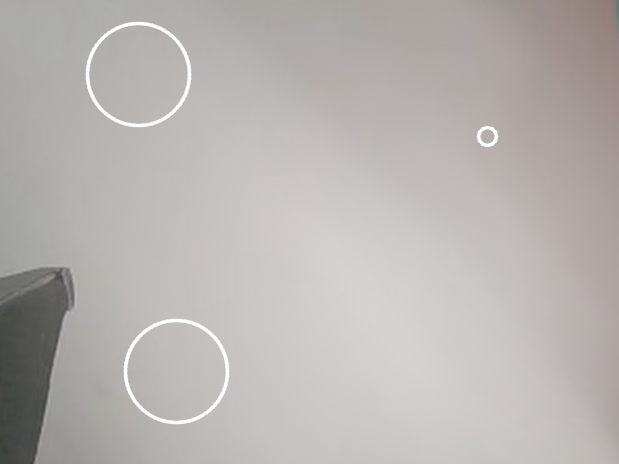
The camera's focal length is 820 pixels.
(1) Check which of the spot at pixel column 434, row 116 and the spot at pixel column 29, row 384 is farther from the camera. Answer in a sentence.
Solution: The spot at pixel column 434, row 116 is further away.
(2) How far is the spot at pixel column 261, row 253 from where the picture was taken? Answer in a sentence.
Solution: The depth is 20.0 centimeters.
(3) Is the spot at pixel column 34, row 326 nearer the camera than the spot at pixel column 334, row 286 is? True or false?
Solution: True.
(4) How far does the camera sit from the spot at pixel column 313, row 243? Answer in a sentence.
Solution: I'd say 20.0 centimeters.
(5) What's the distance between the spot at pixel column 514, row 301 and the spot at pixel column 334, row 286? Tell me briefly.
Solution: Approximately 4.2 centimeters.
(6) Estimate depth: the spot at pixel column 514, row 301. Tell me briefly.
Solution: 18.6 centimeters from the camera.
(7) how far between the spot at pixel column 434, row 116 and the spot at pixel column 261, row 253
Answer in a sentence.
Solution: That's roughly 5.7 centimeters.
